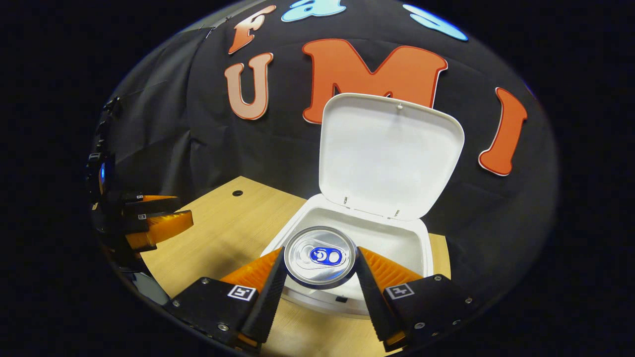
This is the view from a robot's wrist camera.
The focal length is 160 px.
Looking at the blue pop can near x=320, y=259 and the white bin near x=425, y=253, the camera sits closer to the blue pop can.
